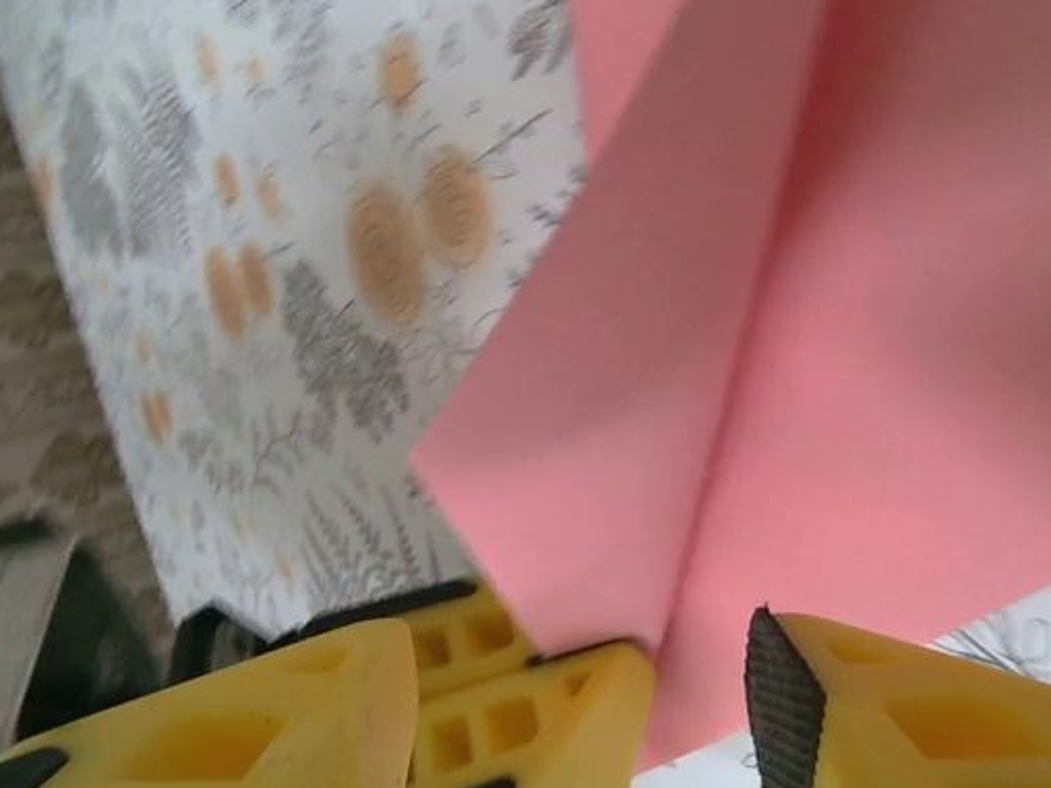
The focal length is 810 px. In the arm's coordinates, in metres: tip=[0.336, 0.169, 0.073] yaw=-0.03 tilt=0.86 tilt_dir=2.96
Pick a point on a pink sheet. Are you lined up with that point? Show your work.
Pink sheet: pixel (913, 453)
Where the gripper would land if it went straight down: (867, 481)
Error right in the image ~ 0.007 m
Error up in the image ~ 0.007 m
Image right, in the arm's axes = (cos(yaw), sin(yaw)) = (cos(-0.03), sin(-0.03)) = (1.000, -0.030)
Image up, in the arm's axes = (-sin(yaw), cos(yaw)) = (0.030, 1.000)
Move = error right * image right + error up * image up = 0.007 * (1.000, -0.030) + 0.007 * (0.030, 1.000) = (0.007, 0.007) m
New position = tip + move = (0.336, 0.169) + (0.007, 0.007) = (0.343, 0.176) m
Length of the move = sqrt(0.007**2 + 0.007**2) = 0.010 m
Lined up (within 0.02 m)? 0.010 < 0.02, so yes
